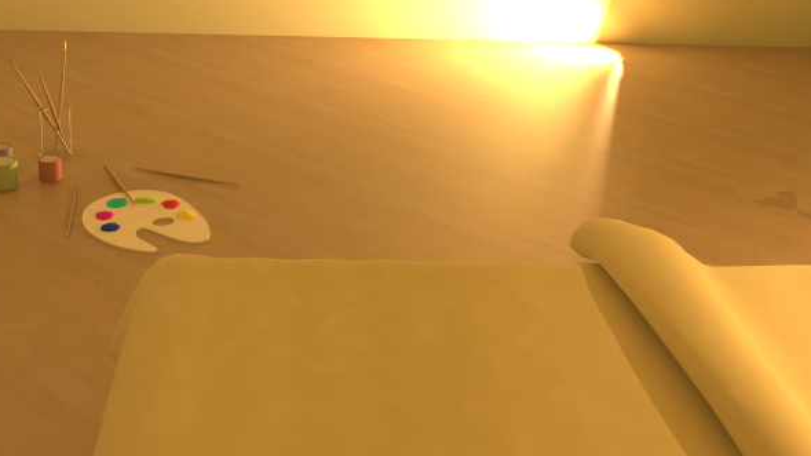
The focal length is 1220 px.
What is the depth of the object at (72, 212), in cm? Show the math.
Edge pixels: (77, 186), (67, 238)
Physical size ≈ 13.6 cm
Size in the image = √((77 - 67)² + (238 - 186)²) = 53 px
Depth = focal length × physical size / size in the image = 1220 × 13.6 / 53 = 313.1 cm
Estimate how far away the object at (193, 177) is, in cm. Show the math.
Edge pixels: (136, 168), (238, 185)
Physical size ≈ 28.6 cm
Size in the image = √((238 - 136)² + (185 - 168)²) = 103 px
Depth = focal length × physical size / size in the image = 1220 × 28.6 / 103 = 338.8 cm
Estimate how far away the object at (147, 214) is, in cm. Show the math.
Edge pixels: (82, 221), (206, 221)
Physical size ≈ 31.4 cm
Size in the image = 206 - 82 = 124 px
Depth = focal length × physical size / size in the image = 1220 × 31.4 / 124 = 308.9 cm
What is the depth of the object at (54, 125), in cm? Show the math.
Edge pixels: (39, 103), (41, 155)
Physical size ≈ 14.7 cm
Size in the image = √((41 - 39)² + (155 - 103)²) = 52 px
Depth = focal length × physical size / size in the image = 1220 × 14.7 / 52 = 344.9 cm
